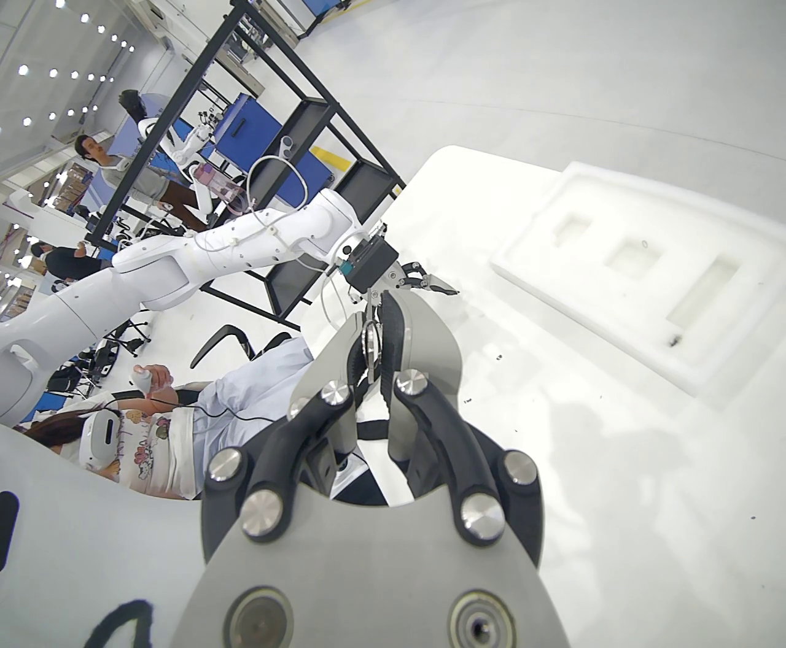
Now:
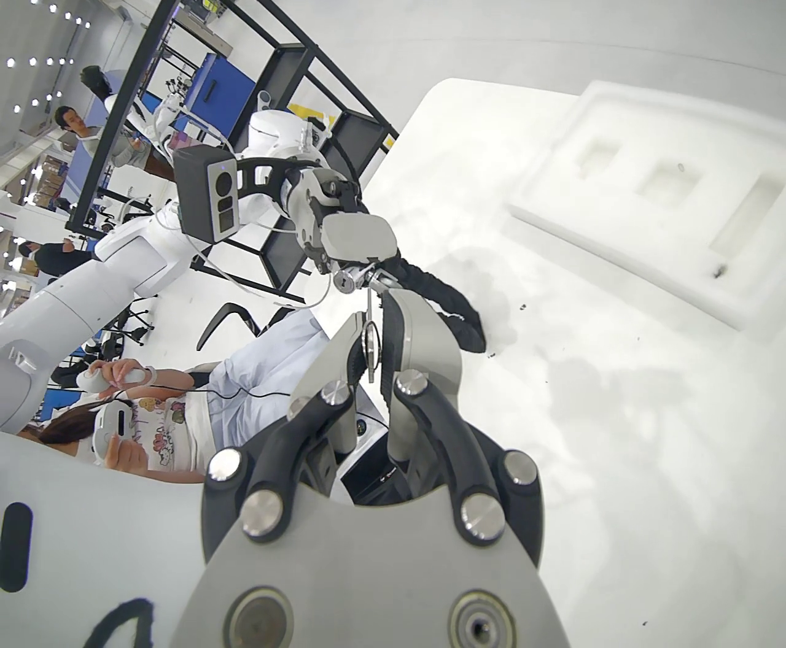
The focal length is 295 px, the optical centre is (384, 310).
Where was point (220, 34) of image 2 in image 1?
[254, 74]
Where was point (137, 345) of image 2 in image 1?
[131, 355]
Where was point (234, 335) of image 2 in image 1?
[229, 357]
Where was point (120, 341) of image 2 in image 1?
[115, 350]
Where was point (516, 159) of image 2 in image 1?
[503, 222]
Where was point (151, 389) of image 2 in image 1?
[141, 401]
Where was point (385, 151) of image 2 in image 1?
[393, 197]
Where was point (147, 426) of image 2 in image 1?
[131, 438]
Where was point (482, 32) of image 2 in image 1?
[492, 99]
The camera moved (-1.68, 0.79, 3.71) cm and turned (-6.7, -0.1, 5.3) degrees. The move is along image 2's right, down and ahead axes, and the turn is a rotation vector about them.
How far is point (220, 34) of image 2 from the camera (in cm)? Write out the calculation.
In image 1: (254, 74)
Lens distortion: too large to triangulate
Estimated depth ≈ 437.6 cm
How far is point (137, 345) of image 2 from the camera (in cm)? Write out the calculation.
In image 1: (131, 355)
Lens distortion: too large to triangulate
Estimated depth ≈ 405.8 cm
